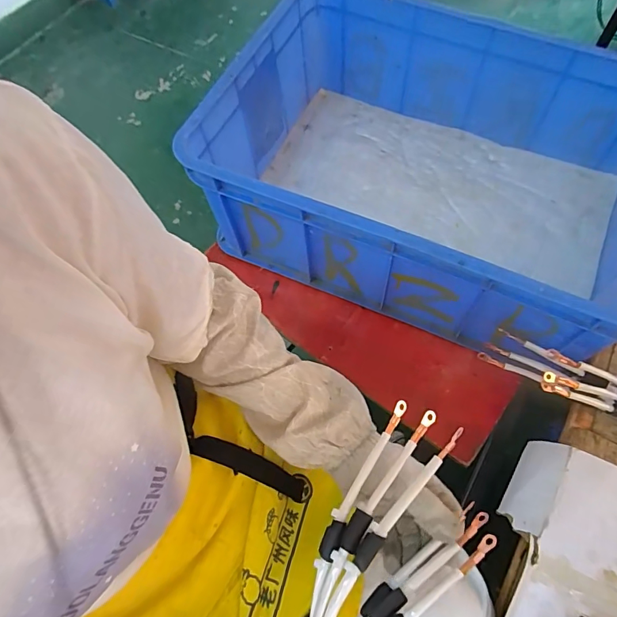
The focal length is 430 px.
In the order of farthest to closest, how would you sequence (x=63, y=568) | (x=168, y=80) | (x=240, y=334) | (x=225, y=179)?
(x=168, y=80) → (x=225, y=179) → (x=240, y=334) → (x=63, y=568)

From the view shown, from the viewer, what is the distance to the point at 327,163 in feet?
2.544

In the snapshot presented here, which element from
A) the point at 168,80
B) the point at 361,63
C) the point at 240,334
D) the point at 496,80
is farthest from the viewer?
the point at 168,80

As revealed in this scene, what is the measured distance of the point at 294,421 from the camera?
0.396 metres

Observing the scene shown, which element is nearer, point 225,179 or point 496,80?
point 225,179

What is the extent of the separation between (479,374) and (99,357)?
1.683 feet

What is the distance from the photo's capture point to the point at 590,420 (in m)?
0.515

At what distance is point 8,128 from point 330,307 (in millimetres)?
490

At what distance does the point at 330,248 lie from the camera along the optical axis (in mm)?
584

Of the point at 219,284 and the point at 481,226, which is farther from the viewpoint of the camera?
the point at 481,226

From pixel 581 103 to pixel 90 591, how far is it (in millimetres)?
842

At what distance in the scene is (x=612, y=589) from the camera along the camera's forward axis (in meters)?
0.408

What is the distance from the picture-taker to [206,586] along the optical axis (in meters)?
0.386

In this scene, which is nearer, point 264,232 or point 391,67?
point 264,232

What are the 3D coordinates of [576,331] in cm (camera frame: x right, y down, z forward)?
(30.8, 2.6, 47.5)

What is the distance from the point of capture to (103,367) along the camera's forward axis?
244mm

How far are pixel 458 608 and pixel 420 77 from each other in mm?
777

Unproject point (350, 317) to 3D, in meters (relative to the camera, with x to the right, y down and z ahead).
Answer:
(0.063, 0.015, 0.640)

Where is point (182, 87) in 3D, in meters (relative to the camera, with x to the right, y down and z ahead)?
(-0.553, -0.979, 2.064)

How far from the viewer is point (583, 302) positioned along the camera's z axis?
433mm

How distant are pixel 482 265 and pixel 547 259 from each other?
0.874 ft

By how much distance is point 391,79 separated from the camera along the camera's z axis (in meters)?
0.787
